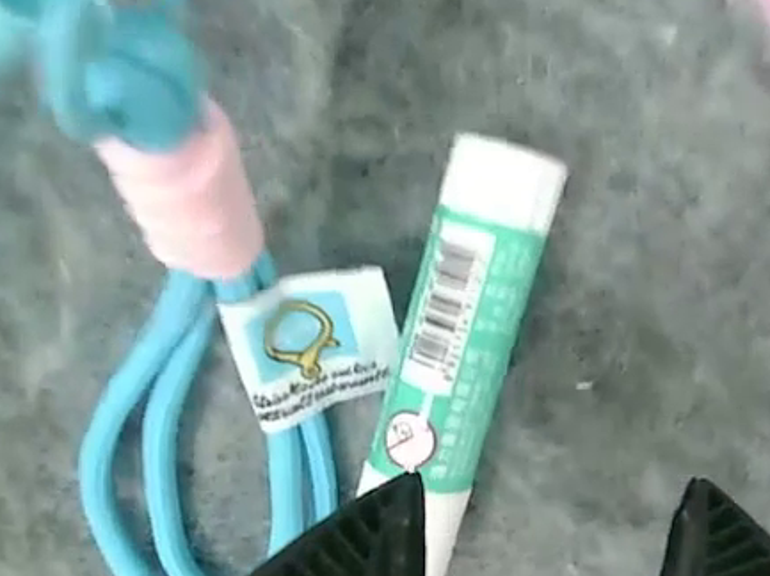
Q: How wide is the paper tag seen at (313,340), so I know how far to open the claw?
A) 1 inch B) 2 inches
A: A)
Q: Which of these is closer to the viewer: the pink bead or the green-and-white glue stick?
A) the green-and-white glue stick B) the pink bead
A: B)
Q: Give me the depth of the paper tag seen at (313,340). In inches, please. Roughly is fine.
A: 6 inches
